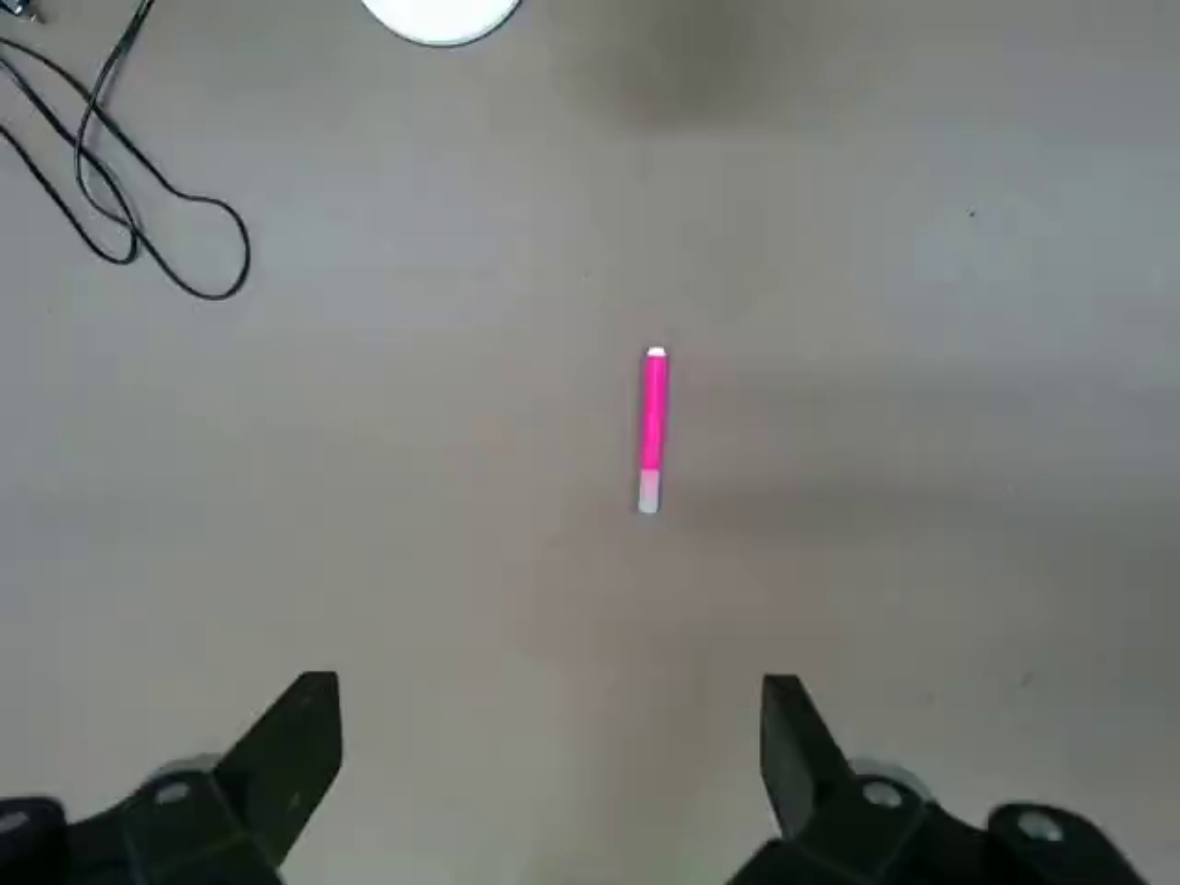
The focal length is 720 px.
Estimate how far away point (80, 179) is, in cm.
55.0
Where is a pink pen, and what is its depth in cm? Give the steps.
Pixel: (657, 358)
Opposite edges: (650, 513), (657, 347)
Size in pixels = sqrt((657 - 650)**2 + (513 - 347)**2) = 166 px
Real size ~ 13.5 cm
Depth = focal length * real size / size in pixels = 720 * 13.5 / 166 = 58.6 cm
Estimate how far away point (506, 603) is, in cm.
61.5
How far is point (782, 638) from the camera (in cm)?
61.8
